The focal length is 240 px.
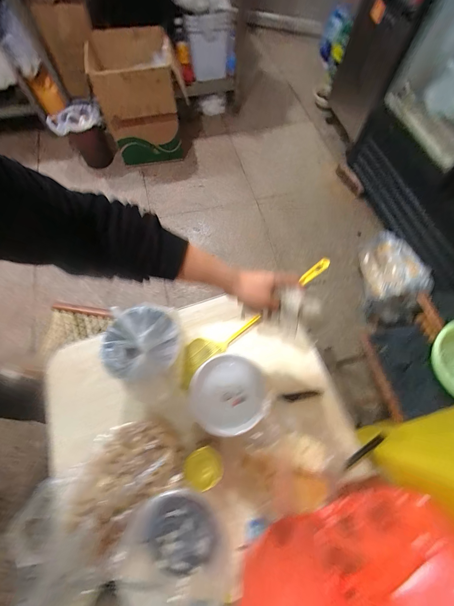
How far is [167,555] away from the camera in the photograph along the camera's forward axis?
0.432m

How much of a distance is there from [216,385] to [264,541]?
0.819ft

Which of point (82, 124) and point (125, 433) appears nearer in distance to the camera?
point (125, 433)

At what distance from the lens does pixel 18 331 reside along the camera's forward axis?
3.661ft

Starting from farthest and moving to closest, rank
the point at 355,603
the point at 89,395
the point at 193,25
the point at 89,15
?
the point at 193,25
the point at 89,15
the point at 89,395
the point at 355,603

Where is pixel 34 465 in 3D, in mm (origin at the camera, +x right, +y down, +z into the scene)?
(-713, 603, 904)

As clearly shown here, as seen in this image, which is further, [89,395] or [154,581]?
[89,395]

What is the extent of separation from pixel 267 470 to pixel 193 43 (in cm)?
211.4

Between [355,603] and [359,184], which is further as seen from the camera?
[359,184]

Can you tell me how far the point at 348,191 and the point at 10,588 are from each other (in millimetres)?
2199

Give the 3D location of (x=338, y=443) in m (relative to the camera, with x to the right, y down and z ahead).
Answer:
(0.219, 0.275, 0.480)

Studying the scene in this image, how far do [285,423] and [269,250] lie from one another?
1020mm

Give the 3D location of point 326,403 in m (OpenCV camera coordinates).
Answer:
(0.212, 0.214, 0.519)

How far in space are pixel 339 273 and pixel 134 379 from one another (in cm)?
112.3

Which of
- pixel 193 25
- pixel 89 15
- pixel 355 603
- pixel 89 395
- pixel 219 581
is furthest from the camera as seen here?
pixel 193 25

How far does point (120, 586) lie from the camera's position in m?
0.419

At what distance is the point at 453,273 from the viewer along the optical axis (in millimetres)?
1180

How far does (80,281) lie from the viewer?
1177mm

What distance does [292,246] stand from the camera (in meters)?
1.333

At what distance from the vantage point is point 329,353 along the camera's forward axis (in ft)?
3.636

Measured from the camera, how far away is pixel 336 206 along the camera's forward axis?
4.593 ft

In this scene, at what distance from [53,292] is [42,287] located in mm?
60

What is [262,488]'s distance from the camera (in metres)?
0.433
